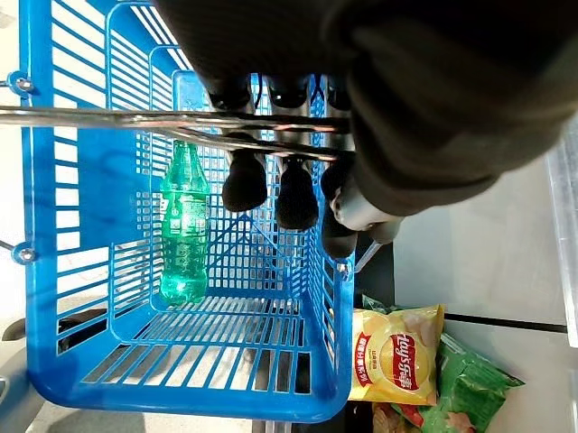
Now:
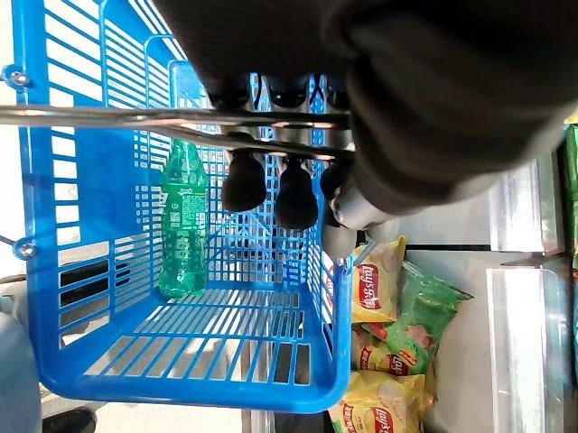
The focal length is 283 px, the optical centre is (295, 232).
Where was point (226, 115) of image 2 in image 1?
on the gripper
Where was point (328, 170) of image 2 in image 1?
on the gripper
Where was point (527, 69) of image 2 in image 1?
on the gripper
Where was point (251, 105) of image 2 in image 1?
on the gripper
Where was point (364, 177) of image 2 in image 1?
on the gripper
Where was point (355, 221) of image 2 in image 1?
on the gripper
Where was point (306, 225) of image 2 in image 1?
on the gripper
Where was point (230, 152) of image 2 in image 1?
on the gripper
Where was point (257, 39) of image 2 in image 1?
on the gripper
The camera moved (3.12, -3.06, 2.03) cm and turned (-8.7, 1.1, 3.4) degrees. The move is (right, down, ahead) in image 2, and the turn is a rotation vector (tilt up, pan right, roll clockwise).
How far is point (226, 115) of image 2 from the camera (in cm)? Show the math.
Same point in image 1: it moves with the camera, so can't triangulate
Depth ≈ 10.4 cm
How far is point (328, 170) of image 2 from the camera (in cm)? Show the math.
Same point in image 1: it moves with the camera, so can't triangulate
Depth ≈ 13.2 cm
